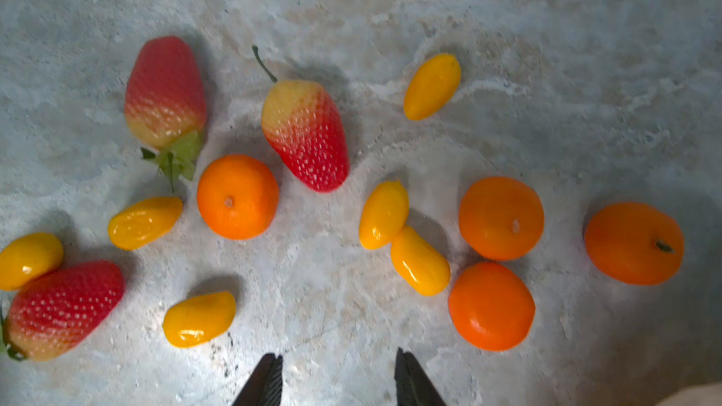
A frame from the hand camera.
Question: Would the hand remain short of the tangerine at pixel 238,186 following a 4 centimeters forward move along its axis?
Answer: Yes.

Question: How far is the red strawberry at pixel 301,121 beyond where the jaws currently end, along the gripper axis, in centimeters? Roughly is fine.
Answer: 10 centimeters.

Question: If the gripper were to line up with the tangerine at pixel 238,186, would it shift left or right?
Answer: Left.

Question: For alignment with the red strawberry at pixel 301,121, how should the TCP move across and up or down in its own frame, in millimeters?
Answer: Left: 16 millimeters / up: 44 millimeters.

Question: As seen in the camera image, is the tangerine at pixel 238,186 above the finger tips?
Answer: Yes.

